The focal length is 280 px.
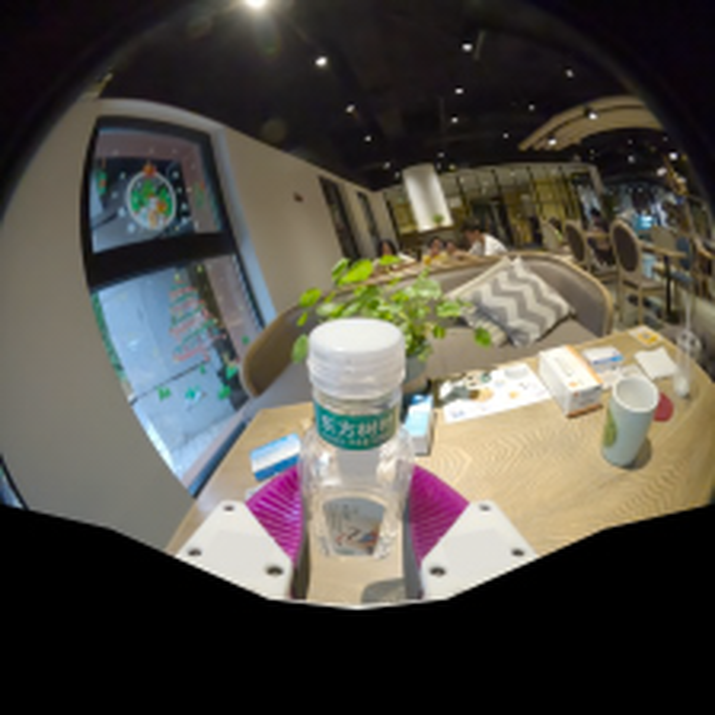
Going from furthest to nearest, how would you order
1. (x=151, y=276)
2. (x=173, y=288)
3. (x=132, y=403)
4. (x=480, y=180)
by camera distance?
(x=480, y=180)
(x=173, y=288)
(x=151, y=276)
(x=132, y=403)

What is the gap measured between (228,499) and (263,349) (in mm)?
1051

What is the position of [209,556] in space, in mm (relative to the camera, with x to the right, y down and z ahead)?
(-48, 64, 61)

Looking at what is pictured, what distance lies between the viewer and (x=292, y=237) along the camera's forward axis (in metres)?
2.196

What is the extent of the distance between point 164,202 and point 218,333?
82.5 centimetres

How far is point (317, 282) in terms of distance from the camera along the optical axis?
8.305 feet

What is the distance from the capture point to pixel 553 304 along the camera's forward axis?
1.046m

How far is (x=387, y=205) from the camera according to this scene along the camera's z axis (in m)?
5.611

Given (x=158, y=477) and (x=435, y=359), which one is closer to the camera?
(x=158, y=477)

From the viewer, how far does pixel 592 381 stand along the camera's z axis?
1.085ft

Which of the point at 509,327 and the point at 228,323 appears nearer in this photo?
the point at 509,327

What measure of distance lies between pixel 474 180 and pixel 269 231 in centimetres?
522.6

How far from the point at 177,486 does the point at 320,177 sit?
3.869 m

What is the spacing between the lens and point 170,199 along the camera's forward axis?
105.7 cm

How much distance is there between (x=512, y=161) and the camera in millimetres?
4160

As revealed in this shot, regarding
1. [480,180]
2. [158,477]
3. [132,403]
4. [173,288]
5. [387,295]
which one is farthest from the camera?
[480,180]

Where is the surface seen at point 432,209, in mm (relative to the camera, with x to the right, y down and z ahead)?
(1340, -2655, 4402)

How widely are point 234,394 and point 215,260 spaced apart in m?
0.803

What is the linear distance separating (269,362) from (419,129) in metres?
4.656

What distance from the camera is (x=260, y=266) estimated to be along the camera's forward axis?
168.9 centimetres

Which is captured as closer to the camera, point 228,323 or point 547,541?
point 547,541

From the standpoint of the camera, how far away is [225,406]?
1.343 m

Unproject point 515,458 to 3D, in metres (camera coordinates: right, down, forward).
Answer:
(0.225, 0.145, 0.333)
